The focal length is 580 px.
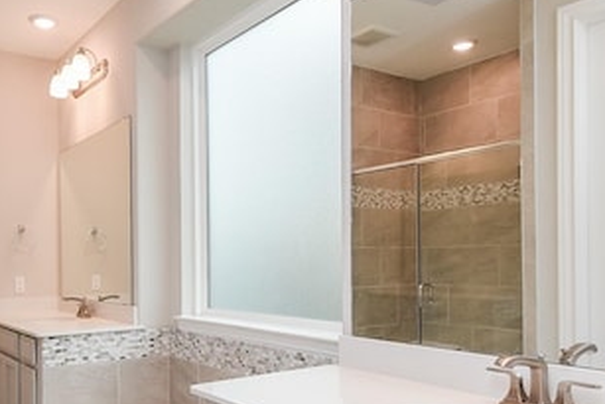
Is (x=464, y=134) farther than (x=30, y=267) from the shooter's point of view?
No

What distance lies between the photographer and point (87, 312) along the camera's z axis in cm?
318

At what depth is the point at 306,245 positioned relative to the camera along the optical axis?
91.9 inches

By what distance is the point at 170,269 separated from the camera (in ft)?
9.59

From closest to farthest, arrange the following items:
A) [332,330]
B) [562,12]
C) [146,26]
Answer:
[562,12]
[332,330]
[146,26]

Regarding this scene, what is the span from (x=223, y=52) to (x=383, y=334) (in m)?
1.75

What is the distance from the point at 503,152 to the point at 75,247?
2728 millimetres

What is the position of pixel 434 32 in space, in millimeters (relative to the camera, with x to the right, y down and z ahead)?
(336, -445, 1708)

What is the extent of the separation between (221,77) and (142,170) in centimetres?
60

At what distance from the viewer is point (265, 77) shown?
8.63 ft

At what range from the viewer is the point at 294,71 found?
2486 millimetres

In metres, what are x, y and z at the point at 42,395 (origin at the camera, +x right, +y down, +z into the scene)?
(-1.20, 0.89, 2.44)

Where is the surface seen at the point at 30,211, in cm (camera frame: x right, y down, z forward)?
(-179, 6, 358)

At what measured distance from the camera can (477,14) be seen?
5.31ft

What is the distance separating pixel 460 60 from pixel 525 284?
0.60 metres

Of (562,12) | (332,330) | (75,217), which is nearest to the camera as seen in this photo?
(562,12)

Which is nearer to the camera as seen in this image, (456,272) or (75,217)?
(456,272)

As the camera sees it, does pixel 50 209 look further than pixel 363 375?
Yes

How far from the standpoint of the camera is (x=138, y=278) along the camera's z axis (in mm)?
2833

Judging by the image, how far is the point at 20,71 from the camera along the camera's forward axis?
3.65 metres

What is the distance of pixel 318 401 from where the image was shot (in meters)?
1.32

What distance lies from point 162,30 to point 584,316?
7.29 ft

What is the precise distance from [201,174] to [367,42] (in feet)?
4.37
